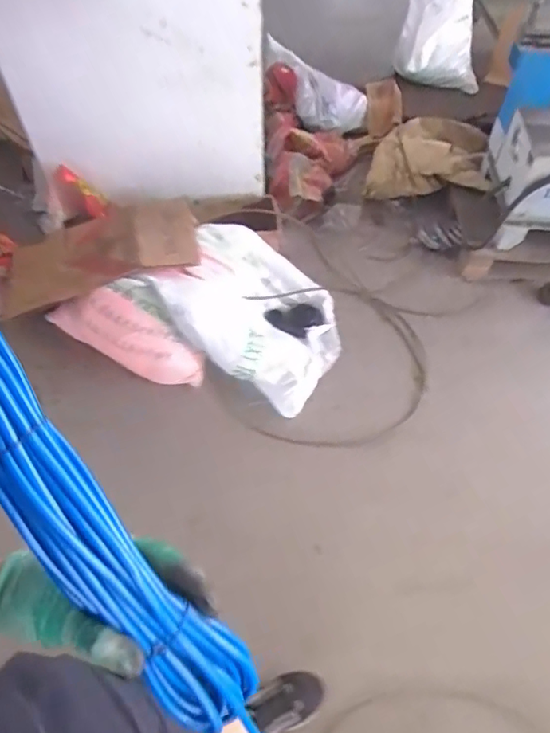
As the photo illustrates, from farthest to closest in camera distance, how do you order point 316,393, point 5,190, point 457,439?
point 5,190, point 316,393, point 457,439

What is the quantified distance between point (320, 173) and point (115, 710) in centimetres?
190.9

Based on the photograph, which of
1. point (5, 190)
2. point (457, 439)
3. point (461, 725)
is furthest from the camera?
point (5, 190)

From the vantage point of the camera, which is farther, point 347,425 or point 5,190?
point 5,190

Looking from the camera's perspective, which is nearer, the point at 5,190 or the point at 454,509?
the point at 454,509

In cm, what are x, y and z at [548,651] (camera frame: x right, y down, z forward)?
(58.8, 61.2, 113.4)

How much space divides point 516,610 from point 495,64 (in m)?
2.190

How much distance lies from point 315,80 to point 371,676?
6.777 feet

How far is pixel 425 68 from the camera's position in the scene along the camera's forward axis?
2235 mm

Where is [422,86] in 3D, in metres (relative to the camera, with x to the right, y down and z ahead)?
(0.657, -1.245, 2.346)

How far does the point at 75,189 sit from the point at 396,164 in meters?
1.185

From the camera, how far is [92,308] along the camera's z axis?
1622 mm

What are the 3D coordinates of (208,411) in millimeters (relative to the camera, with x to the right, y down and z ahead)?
(-210, 142, 1668)

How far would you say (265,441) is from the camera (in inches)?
63.51

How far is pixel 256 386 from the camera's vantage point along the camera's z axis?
5.374 ft

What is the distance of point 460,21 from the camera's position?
2181mm

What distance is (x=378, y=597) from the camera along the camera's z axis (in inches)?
49.53

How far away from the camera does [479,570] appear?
1.224 m

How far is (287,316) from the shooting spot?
1.787 metres

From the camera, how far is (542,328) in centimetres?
198.9

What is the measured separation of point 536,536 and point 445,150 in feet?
4.760

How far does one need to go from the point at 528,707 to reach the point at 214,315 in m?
1.233

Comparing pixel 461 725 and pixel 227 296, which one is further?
pixel 227 296
